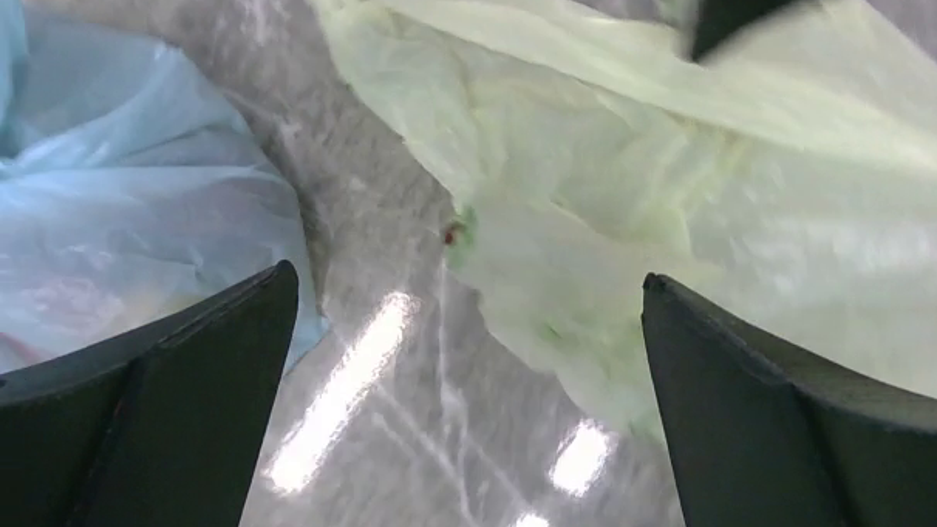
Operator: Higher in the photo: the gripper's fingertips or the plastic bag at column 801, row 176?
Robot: In the photo, the plastic bag at column 801, row 176 appears higher than the gripper's fingertips.
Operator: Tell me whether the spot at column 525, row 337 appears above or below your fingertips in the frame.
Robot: In the frame, the spot at column 525, row 337 is below the fingertips.
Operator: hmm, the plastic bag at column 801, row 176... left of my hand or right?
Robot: Right, I think.
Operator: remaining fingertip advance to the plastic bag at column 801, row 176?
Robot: Estimated 17.5 centimeters.
